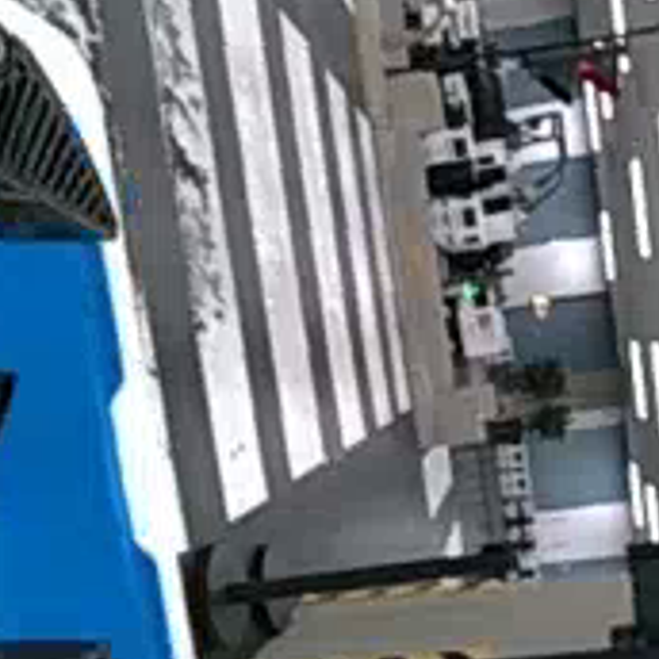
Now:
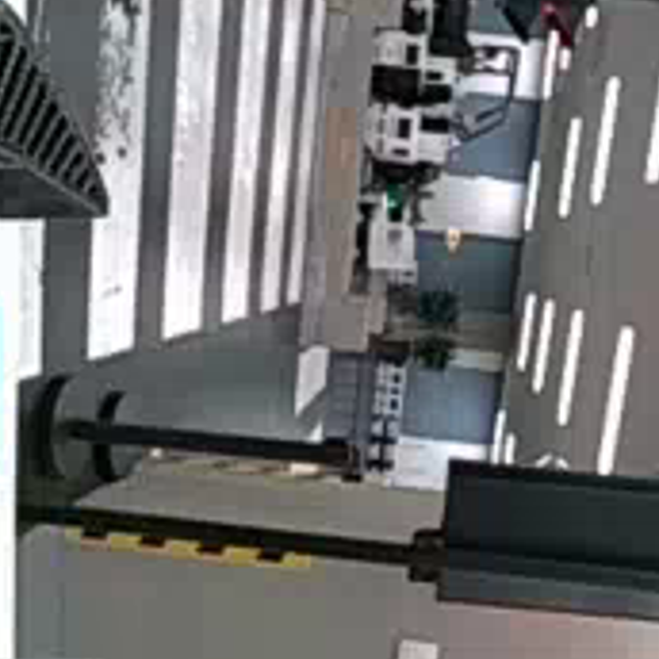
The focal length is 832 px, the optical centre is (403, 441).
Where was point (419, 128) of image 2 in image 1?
[483, 212]
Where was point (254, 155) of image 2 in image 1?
[337, 281]
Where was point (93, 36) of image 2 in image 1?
[173, 214]
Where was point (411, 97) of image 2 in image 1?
[468, 186]
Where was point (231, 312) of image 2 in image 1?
[350, 436]
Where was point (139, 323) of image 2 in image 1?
[269, 472]
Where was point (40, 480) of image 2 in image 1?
[208, 656]
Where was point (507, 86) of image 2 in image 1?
[558, 149]
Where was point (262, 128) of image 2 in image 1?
[339, 254]
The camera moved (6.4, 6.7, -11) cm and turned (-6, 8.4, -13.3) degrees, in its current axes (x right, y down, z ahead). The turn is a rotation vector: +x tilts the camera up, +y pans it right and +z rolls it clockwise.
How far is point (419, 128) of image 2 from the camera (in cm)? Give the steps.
In image 1: (483, 212)
Lens distortion: small
Corrected for the turn = (483, 212) rotated by (6, -8.4, 13.3) degrees = (424, 129)
Shift in x = 424 - 419 = 5 px, too small to triangulate
Depth by eye ~ 944.6 cm
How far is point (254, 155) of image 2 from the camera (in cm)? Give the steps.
In image 1: (337, 281)
Lens distortion: small
Corrected for the turn = (337, 281) rotated by (6, -8.4, 13.3) degrees = (261, 159)
Shift in x = 261 - 254 = 7 px, too small to triangulate
Depth by eye ~ 459.7 cm
